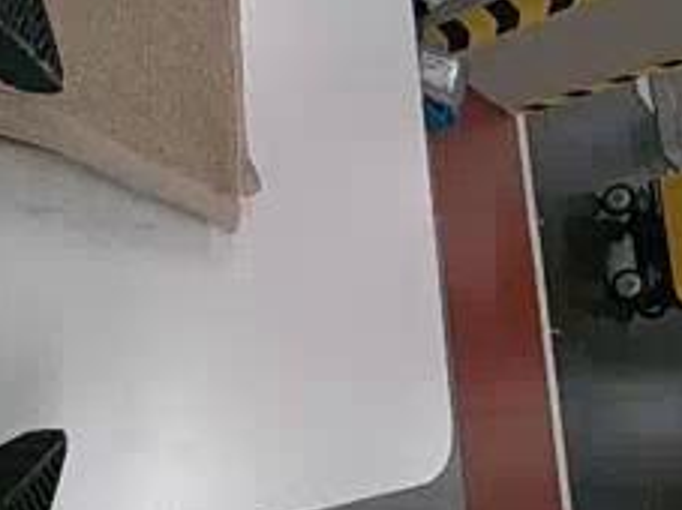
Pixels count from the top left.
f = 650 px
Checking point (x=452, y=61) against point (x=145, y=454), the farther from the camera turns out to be point (x=452, y=61).
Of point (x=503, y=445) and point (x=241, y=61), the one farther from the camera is point (x=503, y=445).
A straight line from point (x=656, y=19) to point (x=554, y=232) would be 1.2 metres long.
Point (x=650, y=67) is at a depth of 2.6 metres.
